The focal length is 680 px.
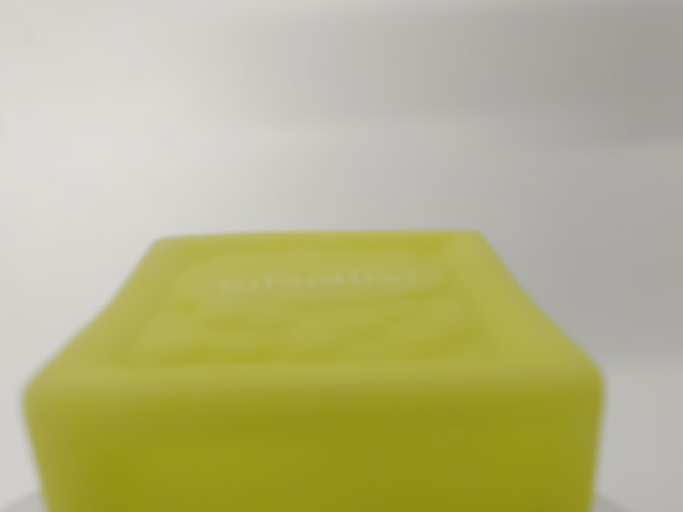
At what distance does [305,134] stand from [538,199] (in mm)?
129

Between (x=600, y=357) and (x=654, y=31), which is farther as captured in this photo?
(x=600, y=357)

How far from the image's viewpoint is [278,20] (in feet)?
1.122

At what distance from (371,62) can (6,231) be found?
21.6 centimetres

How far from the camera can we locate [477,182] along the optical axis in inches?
14.30

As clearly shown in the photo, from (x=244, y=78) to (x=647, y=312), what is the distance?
25.3 centimetres

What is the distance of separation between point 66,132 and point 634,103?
11.55 inches

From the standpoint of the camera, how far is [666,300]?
0.380m

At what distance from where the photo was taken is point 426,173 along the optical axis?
36.2 cm

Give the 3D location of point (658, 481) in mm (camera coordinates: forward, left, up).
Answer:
(409, -188, -135)

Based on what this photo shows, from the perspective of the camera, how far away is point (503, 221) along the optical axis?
0.369m

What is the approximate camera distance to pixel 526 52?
0.346 metres

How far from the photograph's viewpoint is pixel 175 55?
346mm

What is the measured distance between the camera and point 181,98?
352mm

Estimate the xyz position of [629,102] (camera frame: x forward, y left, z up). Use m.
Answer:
(0.353, -0.147, 0.078)

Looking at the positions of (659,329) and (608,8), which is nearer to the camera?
(608,8)

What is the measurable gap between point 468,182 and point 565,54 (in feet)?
0.257

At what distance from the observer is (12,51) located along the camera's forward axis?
0.346 metres

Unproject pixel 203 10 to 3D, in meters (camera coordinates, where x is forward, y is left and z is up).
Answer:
(0.341, 0.069, 0.123)

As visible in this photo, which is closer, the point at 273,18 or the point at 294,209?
the point at 273,18

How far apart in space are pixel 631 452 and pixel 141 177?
32.1 centimetres
